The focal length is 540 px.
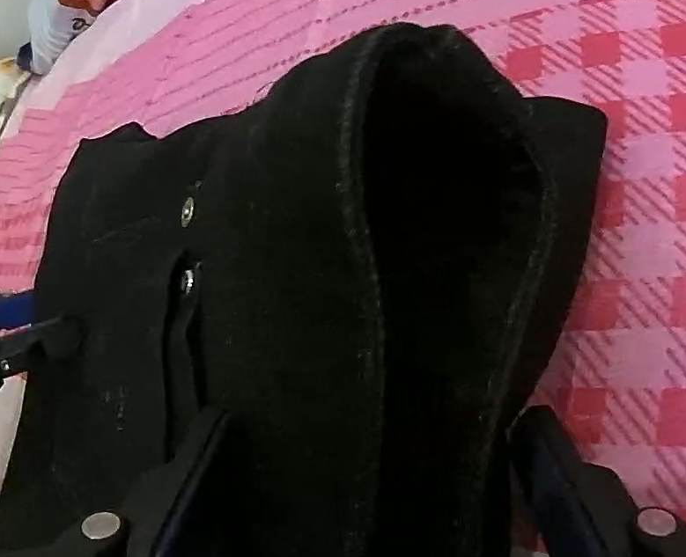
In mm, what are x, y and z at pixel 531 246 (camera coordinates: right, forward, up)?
(38, 107, 6)

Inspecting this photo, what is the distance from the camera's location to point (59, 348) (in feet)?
0.71

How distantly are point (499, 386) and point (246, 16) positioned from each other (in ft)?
0.90

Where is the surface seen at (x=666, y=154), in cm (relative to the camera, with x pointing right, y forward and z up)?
(8.1, 11.7, 3.1)

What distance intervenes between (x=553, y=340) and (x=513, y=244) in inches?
1.05

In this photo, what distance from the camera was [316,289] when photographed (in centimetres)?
9.7

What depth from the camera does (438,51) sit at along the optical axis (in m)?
0.10

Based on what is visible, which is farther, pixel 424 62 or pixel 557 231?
pixel 557 231

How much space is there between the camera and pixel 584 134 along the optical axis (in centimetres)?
12.7

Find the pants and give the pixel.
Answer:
[379, 295]

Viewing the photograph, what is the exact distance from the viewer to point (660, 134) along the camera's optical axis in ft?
0.39

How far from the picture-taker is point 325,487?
93 millimetres

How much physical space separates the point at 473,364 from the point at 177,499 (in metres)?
0.06

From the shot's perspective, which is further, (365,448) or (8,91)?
(8,91)

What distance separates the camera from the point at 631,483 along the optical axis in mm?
100

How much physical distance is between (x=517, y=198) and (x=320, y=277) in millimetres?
46

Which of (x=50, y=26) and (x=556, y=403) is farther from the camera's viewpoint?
(x=50, y=26)

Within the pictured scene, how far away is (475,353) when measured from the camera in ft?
0.35
